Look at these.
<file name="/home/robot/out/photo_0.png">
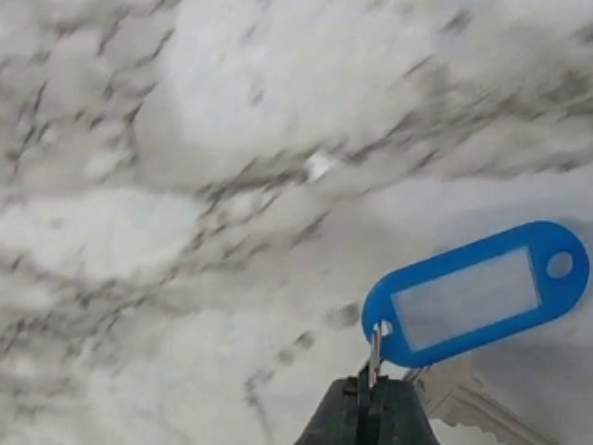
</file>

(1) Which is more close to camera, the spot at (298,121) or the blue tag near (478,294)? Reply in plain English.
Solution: The nearer to the camera, of the spot at (298,121) and the blue tag near (478,294), is the blue tag near (478,294).
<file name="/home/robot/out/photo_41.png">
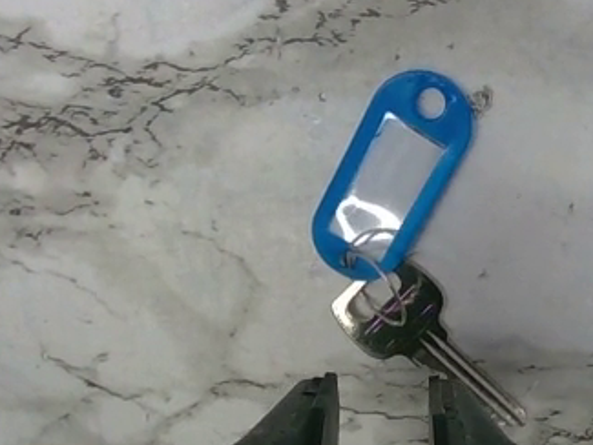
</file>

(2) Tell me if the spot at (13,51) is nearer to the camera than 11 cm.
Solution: no
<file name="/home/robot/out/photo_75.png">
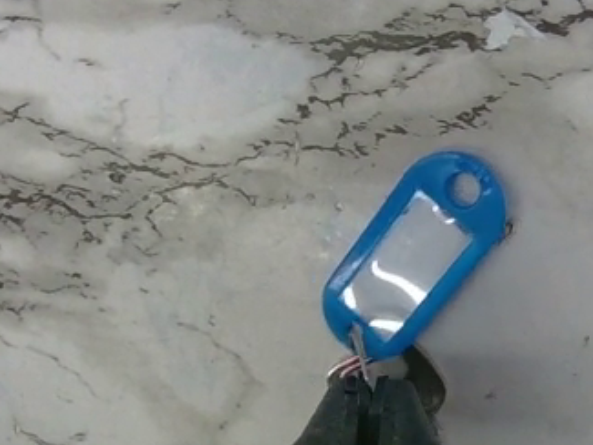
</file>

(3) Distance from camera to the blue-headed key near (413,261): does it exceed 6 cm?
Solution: yes
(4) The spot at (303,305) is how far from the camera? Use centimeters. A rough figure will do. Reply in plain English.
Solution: The spot at (303,305) is at a depth of 16 cm.
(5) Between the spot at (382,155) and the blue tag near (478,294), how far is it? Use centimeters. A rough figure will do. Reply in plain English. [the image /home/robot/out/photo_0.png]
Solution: The blue tag near (478,294) and the spot at (382,155) are 4 cm apart.
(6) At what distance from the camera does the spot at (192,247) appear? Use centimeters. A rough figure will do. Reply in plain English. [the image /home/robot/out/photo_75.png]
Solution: From the look of it, the spot at (192,247) is 16 cm from the camera.
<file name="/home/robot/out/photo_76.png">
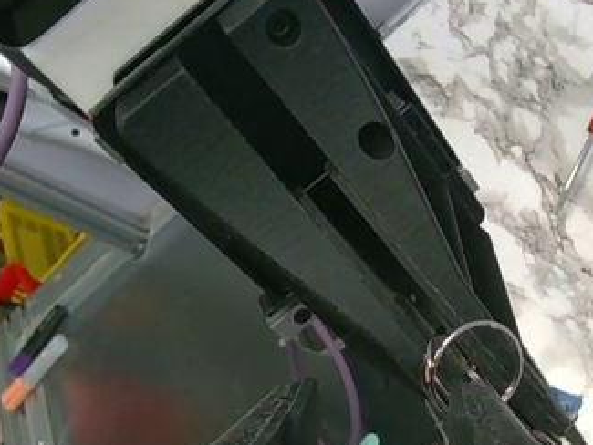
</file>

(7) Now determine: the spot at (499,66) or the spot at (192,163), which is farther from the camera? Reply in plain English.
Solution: Of the spot at (499,66) and the spot at (192,163), the one with the larger depth is the spot at (499,66).
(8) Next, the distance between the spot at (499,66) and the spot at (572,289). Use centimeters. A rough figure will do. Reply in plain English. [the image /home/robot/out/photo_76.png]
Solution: The distance from the spot at (499,66) to the spot at (572,289) is 24 cm.
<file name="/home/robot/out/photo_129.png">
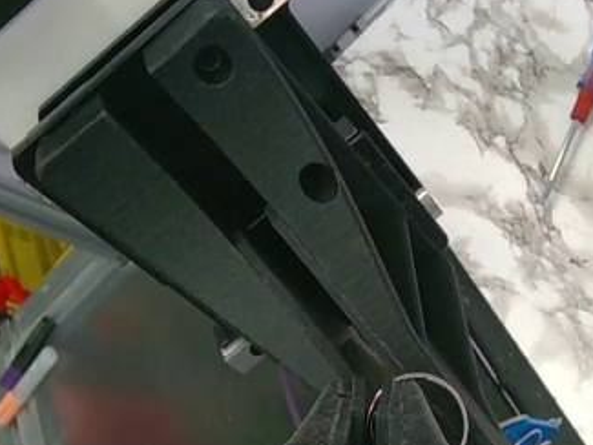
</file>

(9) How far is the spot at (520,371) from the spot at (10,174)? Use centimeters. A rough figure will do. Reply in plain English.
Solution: In the real scene, the spot at (520,371) and the spot at (10,174) are separated by 56 cm, point to point.
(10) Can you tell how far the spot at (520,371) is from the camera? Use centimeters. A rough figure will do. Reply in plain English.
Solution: The z-distance from the camera to the spot at (520,371) is 53 cm.
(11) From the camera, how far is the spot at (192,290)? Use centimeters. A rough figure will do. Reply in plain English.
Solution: Measured from the camera, the spot at (192,290) is 16 cm away.
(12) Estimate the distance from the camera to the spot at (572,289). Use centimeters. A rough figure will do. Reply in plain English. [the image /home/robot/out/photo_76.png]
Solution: The distance between the camera and the spot at (572,289) comes out to 54 cm.
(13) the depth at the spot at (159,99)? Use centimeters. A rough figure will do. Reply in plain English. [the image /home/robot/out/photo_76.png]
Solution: The camera depth at the spot at (159,99) is 17 cm.
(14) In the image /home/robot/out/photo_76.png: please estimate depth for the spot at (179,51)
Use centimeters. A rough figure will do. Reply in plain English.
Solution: The camera sees the spot at (179,51) at a depth of 17 cm.
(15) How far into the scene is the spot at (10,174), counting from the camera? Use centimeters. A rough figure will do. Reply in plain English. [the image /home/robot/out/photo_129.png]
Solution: From the lens, the spot at (10,174) is about 80 cm away.
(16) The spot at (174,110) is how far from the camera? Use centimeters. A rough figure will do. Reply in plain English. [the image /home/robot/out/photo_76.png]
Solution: Looking through the camera, the spot at (174,110) is about 17 cm away.
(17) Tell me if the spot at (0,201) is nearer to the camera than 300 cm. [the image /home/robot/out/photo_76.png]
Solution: yes
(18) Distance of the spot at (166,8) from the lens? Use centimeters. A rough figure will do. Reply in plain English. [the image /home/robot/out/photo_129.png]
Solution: The spot at (166,8) lies at roughly 17 cm from the camera.
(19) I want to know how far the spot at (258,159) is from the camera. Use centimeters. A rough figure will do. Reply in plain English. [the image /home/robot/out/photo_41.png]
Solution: Looking through the camera, the spot at (258,159) is about 17 cm away.
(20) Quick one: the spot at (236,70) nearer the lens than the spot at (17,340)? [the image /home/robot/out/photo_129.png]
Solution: yes
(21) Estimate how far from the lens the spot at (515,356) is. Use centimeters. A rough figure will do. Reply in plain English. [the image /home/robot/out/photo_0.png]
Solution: The z-distance from the camera to the spot at (515,356) is 16 cm.
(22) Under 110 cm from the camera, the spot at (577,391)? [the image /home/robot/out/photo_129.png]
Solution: yes
